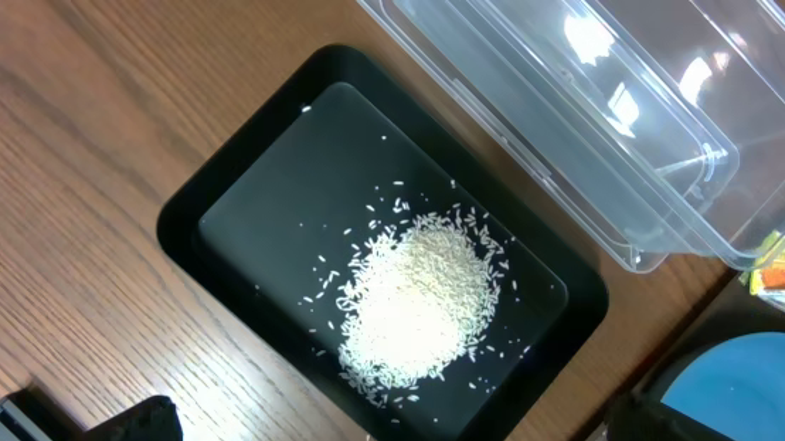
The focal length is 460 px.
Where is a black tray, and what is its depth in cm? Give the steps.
Location: (339, 139)
Endpoints: (239, 131), (538, 395)
Span in pixels = √((538 - 239)² + (395 - 131)²) = 399 px
True span ≈ 28.7 cm
Distance from the camera = focal length × true span / span in pixels = 460 × 28.7 / 399 = 33.1 cm
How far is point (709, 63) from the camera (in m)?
0.33
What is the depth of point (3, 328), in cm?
32.2
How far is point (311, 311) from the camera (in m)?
0.34
